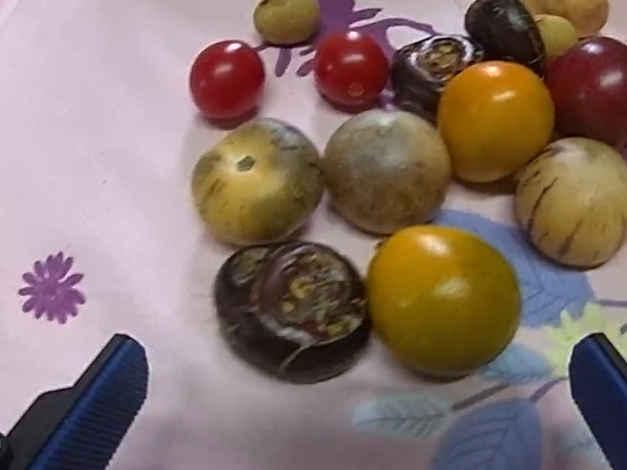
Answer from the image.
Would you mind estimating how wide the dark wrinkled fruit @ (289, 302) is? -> roughly 1.5 inches
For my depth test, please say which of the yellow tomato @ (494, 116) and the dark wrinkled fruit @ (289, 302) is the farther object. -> The yellow tomato, it's more distant.
